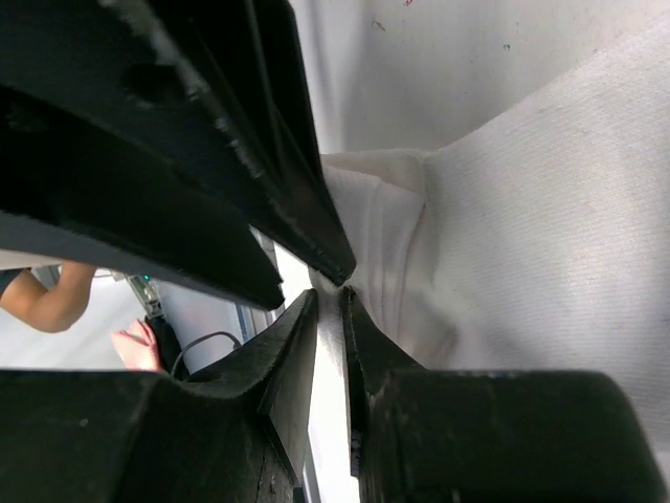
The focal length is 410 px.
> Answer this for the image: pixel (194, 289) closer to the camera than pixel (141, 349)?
yes
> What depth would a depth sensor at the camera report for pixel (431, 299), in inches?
5.7 inches
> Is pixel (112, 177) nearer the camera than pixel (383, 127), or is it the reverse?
pixel (112, 177)
